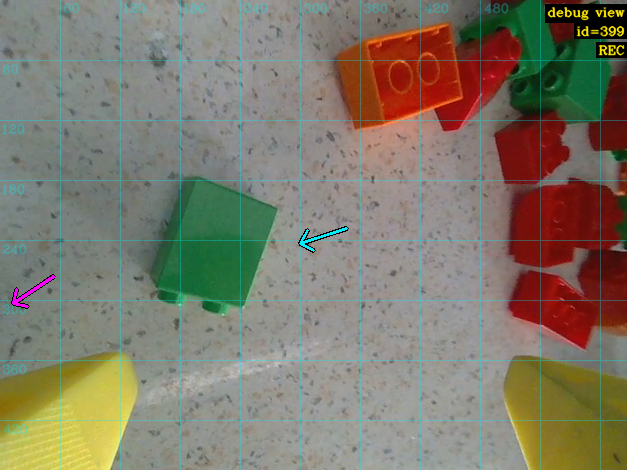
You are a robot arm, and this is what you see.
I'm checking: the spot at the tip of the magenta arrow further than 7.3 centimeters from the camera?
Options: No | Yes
Yes

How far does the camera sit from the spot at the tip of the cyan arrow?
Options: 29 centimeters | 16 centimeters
16 centimeters

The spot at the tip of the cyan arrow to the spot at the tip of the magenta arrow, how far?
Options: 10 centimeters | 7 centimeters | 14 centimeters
10 centimeters

